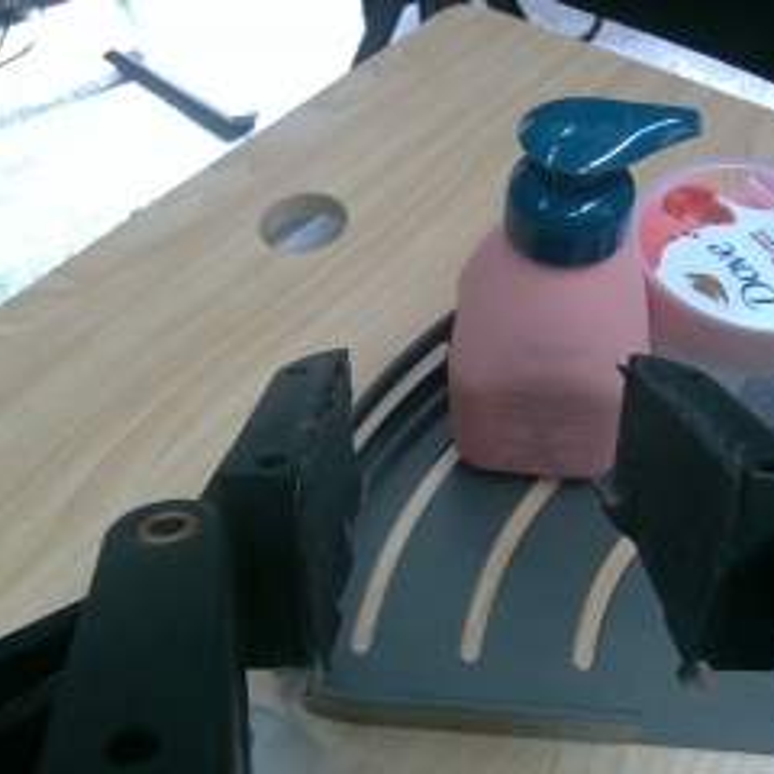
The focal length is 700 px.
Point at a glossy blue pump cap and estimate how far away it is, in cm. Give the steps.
Location: (585, 137)
Endpoints: (591, 261), (609, 101)
Size in pixels = √((609 − 591)² + (261 − 101)²) = 161 px
True size ≈ 4.4 cm
Distance = focal length × true size ÷ size in pixels = 700 × 4.4 ÷ 161 = 19.1 cm
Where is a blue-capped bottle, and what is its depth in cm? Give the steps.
Location: (553, 320)
Endpoints: (470, 263), (643, 302)
Size in pixels = √((643 − 470)² + (302 − 263)²) = 177 px
True size ≈ 5.8 cm
Distance = focal length × true size ÷ size in pixels = 700 × 5.8 ÷ 177 = 22.9 cm
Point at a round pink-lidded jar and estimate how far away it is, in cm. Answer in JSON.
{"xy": [762, 246], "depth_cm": 26.5}
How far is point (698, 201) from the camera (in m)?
0.281
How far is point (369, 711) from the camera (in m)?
0.235
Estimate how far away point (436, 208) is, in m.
0.394
